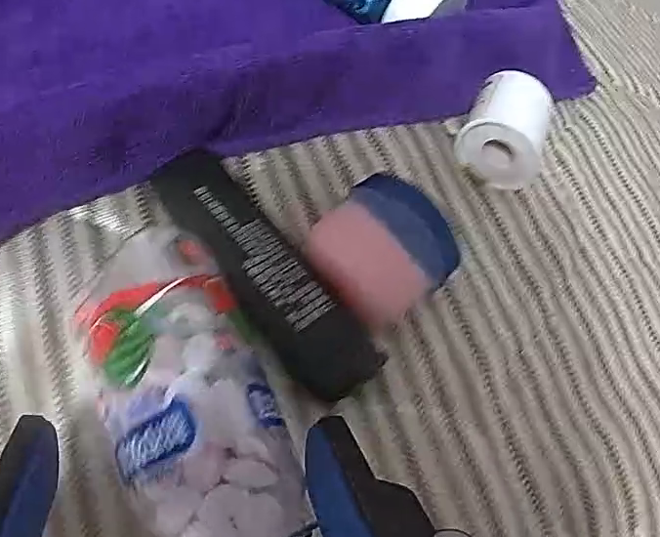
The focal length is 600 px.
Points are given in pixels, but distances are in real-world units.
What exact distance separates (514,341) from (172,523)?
117 millimetres

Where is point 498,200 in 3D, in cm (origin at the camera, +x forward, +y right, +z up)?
(20.4, 6.0, 2.3)

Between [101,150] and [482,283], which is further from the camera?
[482,283]

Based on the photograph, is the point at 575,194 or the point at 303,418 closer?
the point at 303,418

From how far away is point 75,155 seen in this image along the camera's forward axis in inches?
5.51

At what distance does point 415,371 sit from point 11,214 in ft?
0.381

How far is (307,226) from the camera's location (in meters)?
0.175

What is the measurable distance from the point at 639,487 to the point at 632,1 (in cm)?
32.3

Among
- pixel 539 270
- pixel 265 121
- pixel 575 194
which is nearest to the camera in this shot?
pixel 265 121

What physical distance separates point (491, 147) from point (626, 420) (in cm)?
9.9

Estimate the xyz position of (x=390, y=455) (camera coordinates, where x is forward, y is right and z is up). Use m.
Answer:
(0.148, 0.017, -0.047)

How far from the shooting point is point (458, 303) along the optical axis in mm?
177

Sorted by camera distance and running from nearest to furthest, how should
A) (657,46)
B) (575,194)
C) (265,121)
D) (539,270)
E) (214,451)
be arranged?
(214,451) < (265,121) < (539,270) < (575,194) < (657,46)

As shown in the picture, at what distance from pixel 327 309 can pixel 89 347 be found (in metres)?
0.060

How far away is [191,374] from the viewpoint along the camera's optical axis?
10.7 cm

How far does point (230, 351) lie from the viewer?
0.113 meters

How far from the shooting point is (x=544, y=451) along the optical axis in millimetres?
161

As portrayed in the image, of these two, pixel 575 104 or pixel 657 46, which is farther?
pixel 657 46

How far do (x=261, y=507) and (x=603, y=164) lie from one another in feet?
0.667

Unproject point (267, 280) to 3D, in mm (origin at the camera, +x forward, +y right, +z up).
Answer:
(151, -16, -3)

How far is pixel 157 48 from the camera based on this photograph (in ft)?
0.625

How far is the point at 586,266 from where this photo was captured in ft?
0.661

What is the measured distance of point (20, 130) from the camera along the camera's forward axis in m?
0.125
